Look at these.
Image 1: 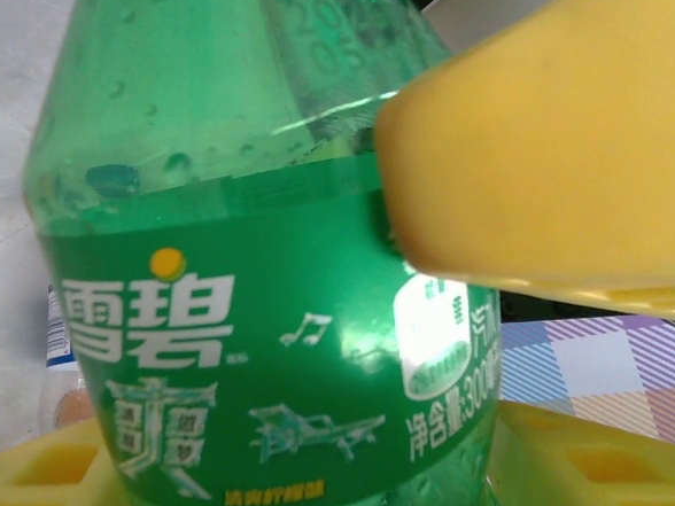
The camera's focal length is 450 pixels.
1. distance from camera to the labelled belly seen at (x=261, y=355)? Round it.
2 inches
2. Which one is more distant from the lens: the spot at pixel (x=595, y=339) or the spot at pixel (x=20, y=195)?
the spot at pixel (x=595, y=339)
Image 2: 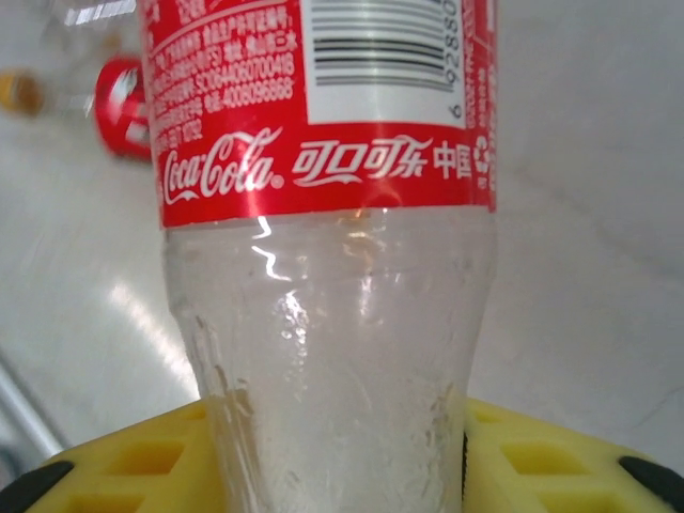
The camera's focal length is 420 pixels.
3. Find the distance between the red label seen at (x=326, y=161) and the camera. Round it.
2 inches
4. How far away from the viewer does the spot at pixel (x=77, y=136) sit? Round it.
12 inches
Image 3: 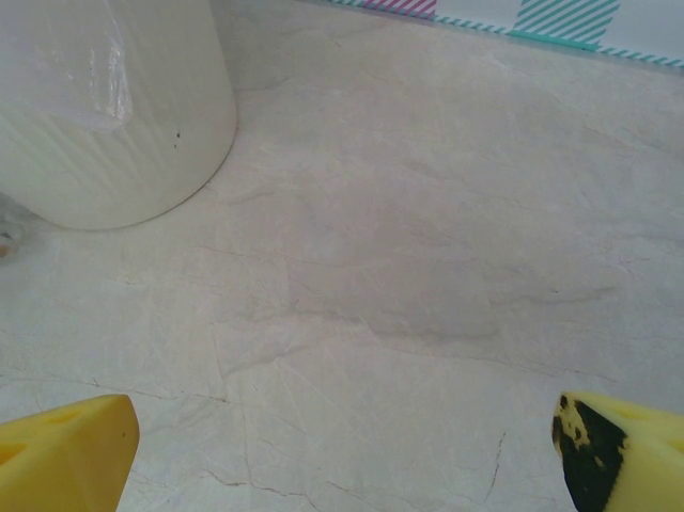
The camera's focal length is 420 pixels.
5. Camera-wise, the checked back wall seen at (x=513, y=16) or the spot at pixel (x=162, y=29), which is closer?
the spot at pixel (x=162, y=29)
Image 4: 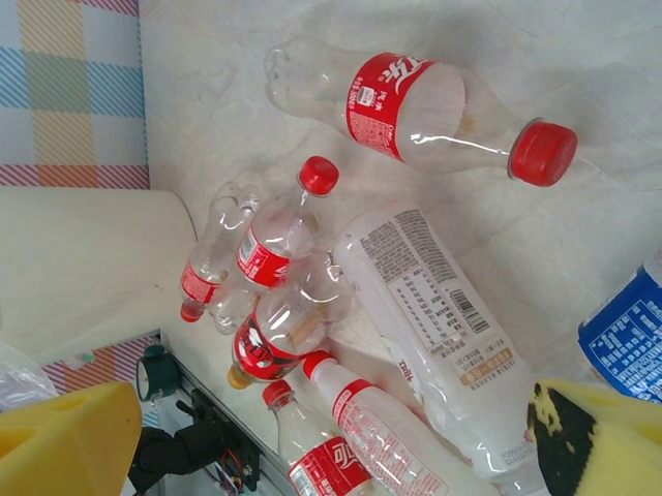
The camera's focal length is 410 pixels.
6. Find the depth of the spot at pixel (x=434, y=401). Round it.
9 inches
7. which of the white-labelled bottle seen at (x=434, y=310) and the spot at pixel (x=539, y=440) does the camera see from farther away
the white-labelled bottle seen at (x=434, y=310)
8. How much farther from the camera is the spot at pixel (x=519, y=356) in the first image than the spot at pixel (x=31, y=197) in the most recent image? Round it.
5 inches
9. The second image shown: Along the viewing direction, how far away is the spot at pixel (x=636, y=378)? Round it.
10 inches
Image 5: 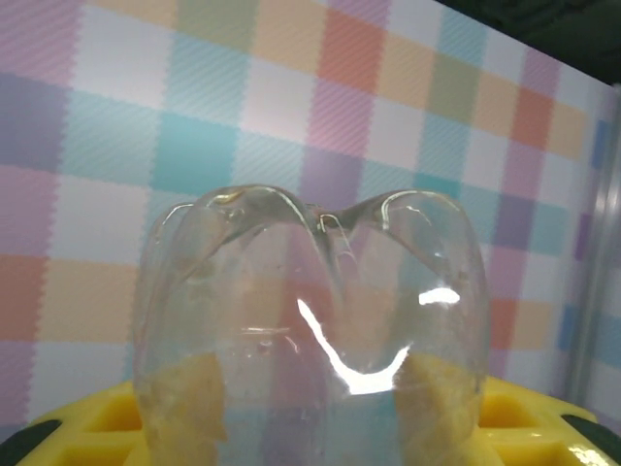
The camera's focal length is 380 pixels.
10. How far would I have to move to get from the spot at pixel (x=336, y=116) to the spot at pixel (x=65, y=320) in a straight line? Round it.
16 inches
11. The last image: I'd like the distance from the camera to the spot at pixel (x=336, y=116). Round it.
20 inches
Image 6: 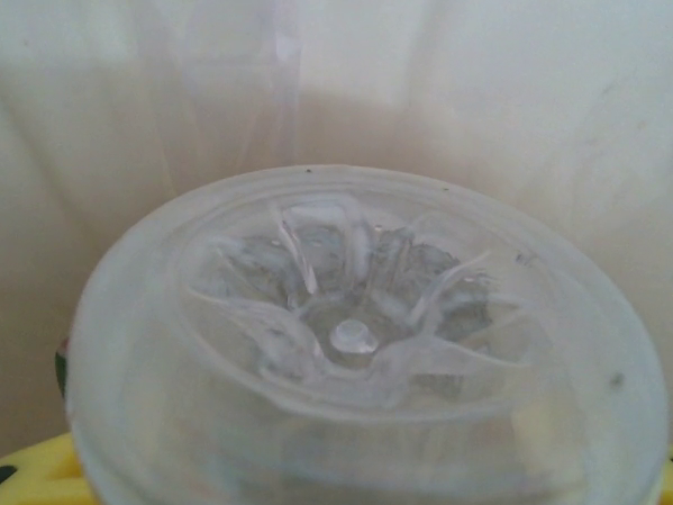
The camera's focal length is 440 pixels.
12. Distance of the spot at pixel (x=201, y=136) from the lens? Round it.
13 inches
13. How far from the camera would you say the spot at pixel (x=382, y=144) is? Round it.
14 inches
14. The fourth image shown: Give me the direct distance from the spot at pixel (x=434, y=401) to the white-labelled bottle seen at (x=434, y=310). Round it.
2 inches
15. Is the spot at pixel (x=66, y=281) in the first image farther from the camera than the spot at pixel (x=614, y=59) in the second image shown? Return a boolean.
false
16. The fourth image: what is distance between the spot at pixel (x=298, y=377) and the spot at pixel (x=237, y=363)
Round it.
3 inches
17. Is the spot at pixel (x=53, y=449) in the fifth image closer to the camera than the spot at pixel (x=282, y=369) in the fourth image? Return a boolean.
true
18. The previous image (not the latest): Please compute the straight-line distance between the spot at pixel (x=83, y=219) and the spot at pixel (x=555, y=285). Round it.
30 inches
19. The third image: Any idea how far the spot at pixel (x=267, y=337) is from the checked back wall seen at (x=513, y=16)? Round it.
16 inches
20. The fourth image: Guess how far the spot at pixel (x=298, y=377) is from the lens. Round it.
17 inches
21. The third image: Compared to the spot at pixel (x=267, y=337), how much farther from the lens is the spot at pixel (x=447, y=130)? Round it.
3 inches
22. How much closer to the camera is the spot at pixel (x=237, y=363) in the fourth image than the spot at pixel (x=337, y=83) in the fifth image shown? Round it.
4 inches
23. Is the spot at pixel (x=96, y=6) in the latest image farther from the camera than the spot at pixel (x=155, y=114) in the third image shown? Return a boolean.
true
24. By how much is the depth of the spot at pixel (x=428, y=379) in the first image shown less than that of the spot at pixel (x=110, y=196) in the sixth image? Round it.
9 inches
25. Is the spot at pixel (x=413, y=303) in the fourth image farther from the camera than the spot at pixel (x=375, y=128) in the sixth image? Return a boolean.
false
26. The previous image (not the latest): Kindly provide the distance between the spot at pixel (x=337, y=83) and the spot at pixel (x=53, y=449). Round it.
20 inches
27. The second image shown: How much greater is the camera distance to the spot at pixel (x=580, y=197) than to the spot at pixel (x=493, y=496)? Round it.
9 inches
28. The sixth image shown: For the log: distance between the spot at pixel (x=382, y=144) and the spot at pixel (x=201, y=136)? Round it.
5 inches
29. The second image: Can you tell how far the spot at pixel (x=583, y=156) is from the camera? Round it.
11 inches
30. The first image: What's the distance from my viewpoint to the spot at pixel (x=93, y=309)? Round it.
2 inches
